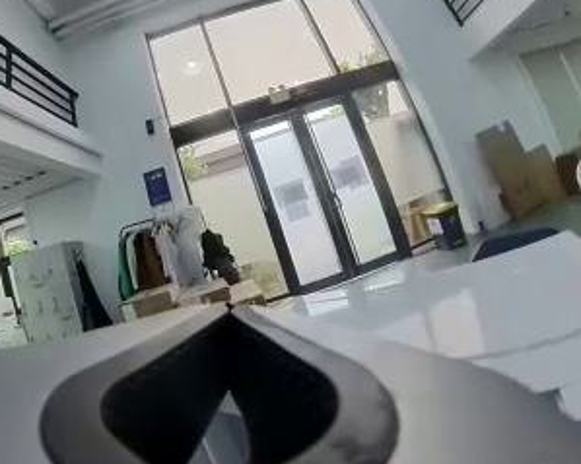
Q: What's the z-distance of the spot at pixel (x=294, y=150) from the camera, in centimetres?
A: 369.4 centimetres
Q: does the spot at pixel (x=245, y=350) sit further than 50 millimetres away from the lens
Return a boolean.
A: True
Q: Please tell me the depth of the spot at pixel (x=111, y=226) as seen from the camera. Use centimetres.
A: 321.5 centimetres
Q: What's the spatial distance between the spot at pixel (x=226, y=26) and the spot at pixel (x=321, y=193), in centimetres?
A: 276.2 centimetres
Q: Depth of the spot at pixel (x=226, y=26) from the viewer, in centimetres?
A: 346.5 centimetres
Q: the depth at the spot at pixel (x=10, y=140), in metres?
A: 1.742 metres
